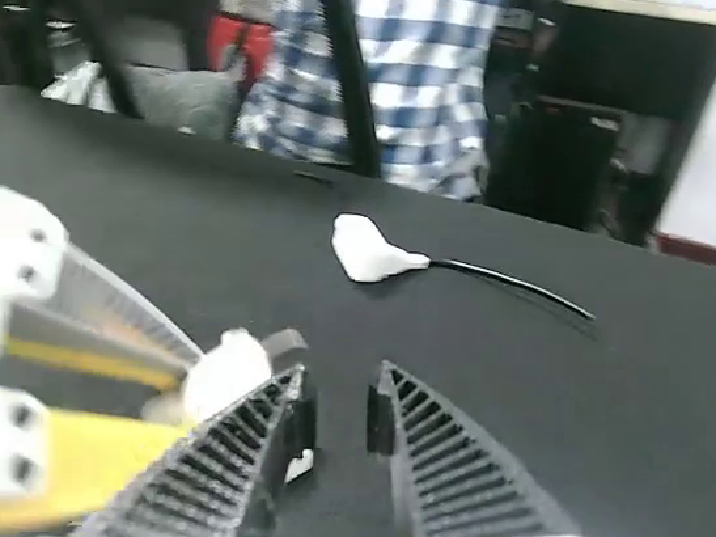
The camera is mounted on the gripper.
Looking through the camera, point <371, 525> is about 26.9cm away.
Point <669, 55> sits 144.3cm from the camera.
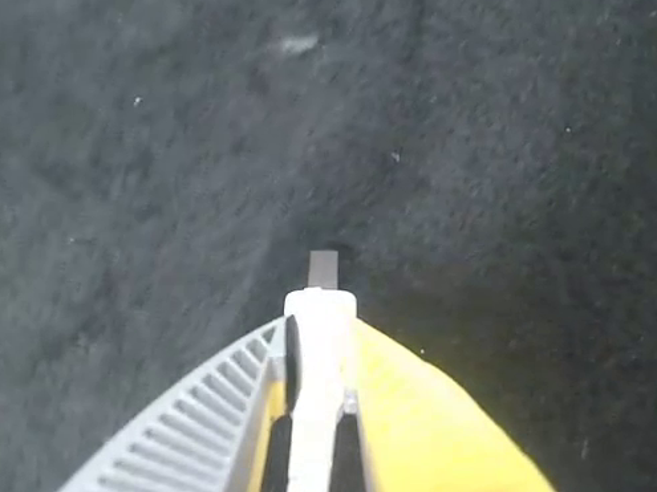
Looking through the camera, point <486, 399> is about 14.3cm away.
Point <595, 47> sits 13.6cm from the camera.
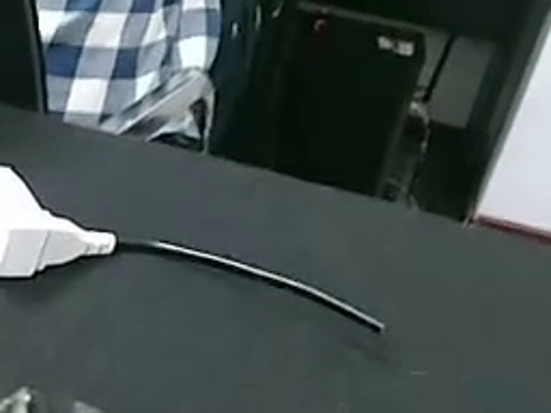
Looking through the camera, point <446, 297> is about 38.0cm away.
Point <418, 265> sits 39.3cm from the camera.
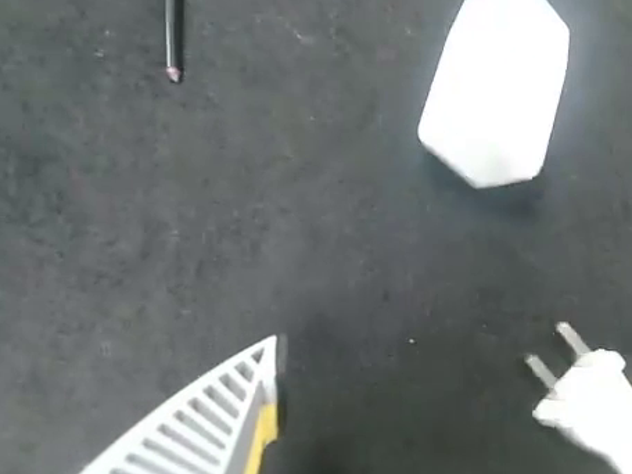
Looking through the camera, point <147, 118> is about 16.6cm away.
Point <110, 167> sits 16.1cm from the camera.
